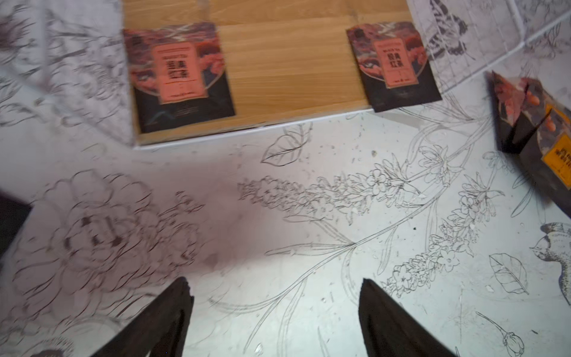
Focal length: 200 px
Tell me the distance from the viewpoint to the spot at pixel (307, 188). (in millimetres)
189

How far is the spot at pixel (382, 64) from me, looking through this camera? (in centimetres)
20.3

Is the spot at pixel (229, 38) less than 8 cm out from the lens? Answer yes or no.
no

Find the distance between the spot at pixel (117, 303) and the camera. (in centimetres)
14.9

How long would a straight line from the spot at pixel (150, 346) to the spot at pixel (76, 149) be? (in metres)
0.174

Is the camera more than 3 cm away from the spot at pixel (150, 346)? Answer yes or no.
yes

